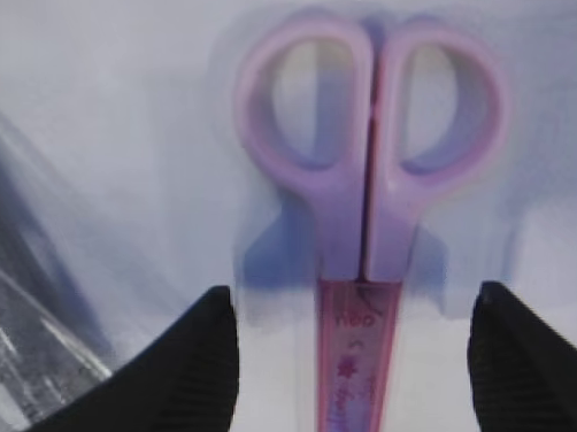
- Alignment to the pink scissors at (x=367, y=215), two components please: lateral and vertical. I need it in centimeters. Use signs: + is right and up.
= +0.3, +1.9
- what depth is the pink scissors at (x=367, y=215) at
I need it in centimeters.
= 11.7
